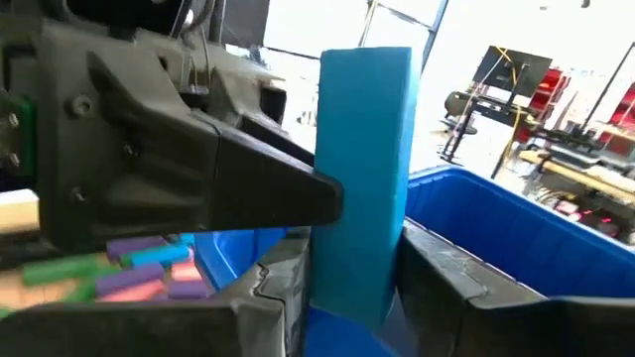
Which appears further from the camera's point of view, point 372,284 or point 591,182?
point 591,182

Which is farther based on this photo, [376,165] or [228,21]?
[228,21]

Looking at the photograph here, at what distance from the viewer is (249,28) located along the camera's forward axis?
3088 mm

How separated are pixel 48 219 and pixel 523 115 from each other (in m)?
3.412

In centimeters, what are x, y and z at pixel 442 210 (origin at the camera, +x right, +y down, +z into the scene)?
(18.6, 5.0, 50.3)

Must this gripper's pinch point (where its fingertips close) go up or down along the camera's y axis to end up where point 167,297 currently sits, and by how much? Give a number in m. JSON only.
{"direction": "down", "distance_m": 0.136}

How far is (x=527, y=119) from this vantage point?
289.1 cm

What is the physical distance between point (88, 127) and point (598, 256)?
0.502 m

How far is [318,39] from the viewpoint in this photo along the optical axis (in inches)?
145.14

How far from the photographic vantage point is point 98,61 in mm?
80

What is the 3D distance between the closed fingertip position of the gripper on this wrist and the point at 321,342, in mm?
357

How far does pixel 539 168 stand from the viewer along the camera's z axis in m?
2.563

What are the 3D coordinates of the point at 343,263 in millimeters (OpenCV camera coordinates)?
(6, 24, 91)

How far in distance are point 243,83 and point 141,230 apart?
0.083 meters

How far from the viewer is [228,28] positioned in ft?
9.697

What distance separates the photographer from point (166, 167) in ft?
0.286

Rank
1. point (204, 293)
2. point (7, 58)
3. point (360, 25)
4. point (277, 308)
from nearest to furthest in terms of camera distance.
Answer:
point (277, 308)
point (7, 58)
point (204, 293)
point (360, 25)

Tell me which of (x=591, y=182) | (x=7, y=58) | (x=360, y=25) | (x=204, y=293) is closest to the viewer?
(x=7, y=58)

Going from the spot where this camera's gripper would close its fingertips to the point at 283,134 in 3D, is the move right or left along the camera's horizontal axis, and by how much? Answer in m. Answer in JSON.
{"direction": "left", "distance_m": 0.026}

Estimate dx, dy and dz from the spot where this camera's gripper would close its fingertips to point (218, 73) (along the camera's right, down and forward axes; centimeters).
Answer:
(-5.4, -6.2, 2.4)

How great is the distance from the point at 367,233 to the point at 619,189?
3107 mm

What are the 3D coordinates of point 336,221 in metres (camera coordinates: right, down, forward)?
(0.004, 0.012, 0.089)

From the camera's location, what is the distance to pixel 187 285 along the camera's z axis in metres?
0.436

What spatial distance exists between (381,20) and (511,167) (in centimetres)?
236.7

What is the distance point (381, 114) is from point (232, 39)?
3.333 m

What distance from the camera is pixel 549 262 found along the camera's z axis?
1.370 ft

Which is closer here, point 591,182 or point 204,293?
point 204,293
